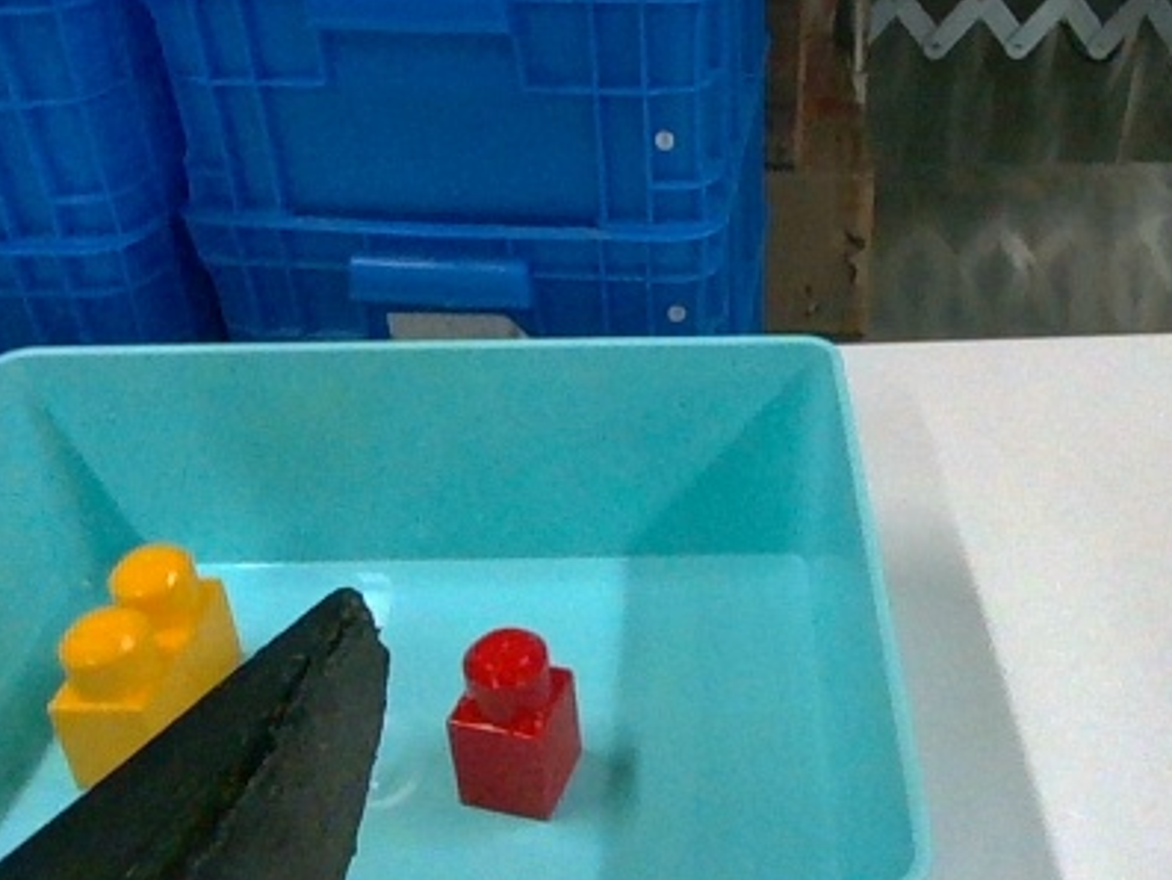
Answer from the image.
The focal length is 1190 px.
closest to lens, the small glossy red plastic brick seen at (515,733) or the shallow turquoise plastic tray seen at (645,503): the small glossy red plastic brick
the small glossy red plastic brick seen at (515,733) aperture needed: 41 mm
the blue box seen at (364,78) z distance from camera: 635 mm
